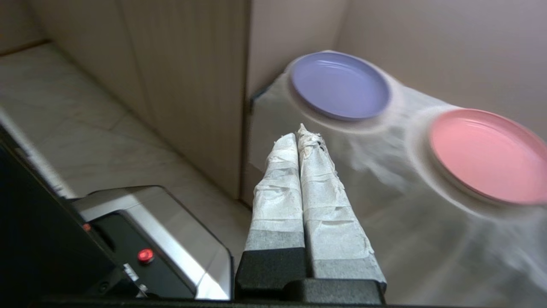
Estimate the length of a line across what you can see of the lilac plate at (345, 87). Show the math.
True span ~ 19.9 cm
Edge pixels: (292, 67), (387, 104)
Apparent span = sqrt((387 - 292)**2 + (104 - 67)**2) = 102 px
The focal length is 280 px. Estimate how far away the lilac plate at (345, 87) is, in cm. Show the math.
Depth = focal length * true span / apparent span = 280 * 19.9 / 102 = 54.6 cm
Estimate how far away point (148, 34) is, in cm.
60.7
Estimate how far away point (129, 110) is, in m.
1.15
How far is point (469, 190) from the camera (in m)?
0.41
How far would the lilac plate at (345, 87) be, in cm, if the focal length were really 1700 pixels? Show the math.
Depth = focal length * true span / apparent span = 1700 * 19.9 / 102 = 331.7 cm
